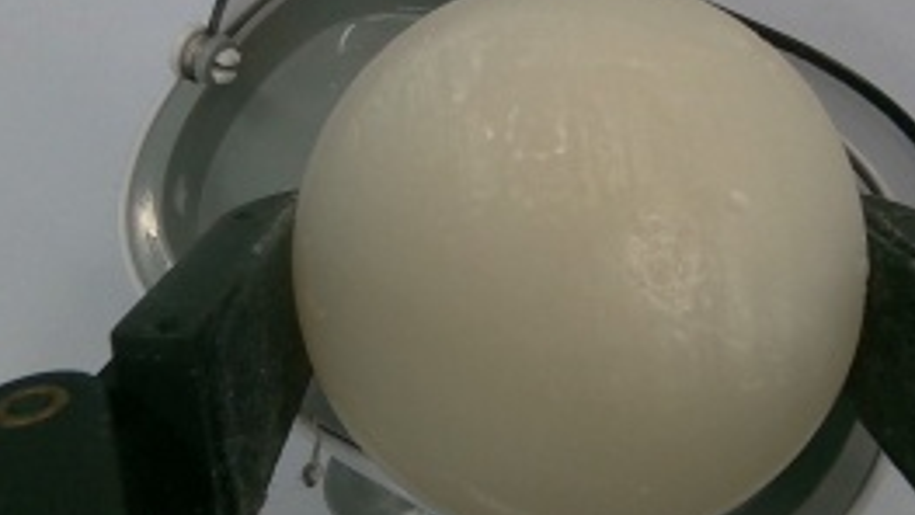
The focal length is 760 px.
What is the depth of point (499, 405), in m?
0.077
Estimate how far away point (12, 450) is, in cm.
5.9
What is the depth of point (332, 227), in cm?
8.3
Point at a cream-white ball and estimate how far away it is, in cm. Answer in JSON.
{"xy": [579, 255], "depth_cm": 7.5}
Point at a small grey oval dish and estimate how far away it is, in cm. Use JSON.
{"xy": [207, 133], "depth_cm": 13.4}
